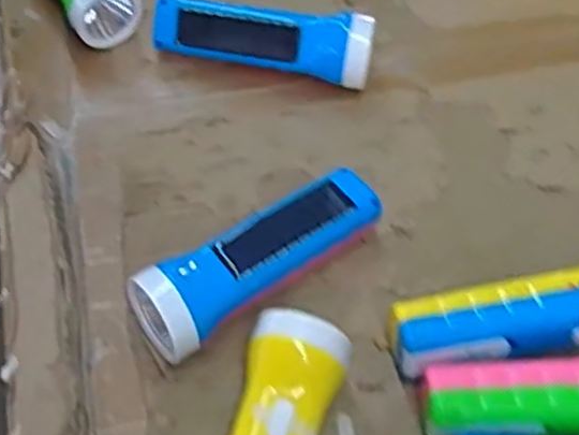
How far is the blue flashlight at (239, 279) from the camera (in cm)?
49.1
